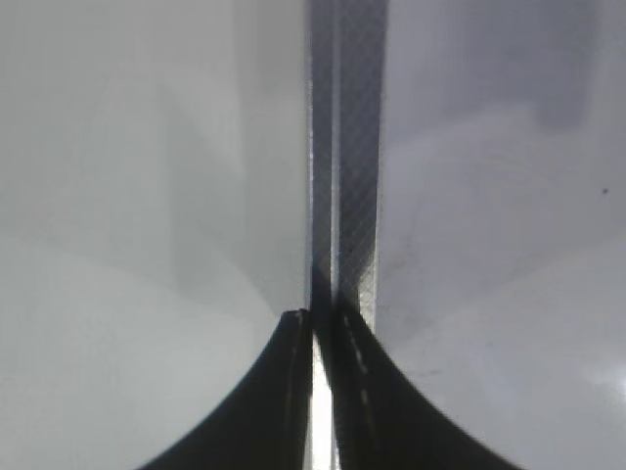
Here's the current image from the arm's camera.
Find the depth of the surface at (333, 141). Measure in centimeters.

11.1 centimeters

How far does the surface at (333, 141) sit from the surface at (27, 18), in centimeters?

7.6 centimeters

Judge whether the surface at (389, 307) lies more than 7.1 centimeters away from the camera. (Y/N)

Y

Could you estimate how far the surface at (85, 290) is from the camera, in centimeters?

13.3 centimeters

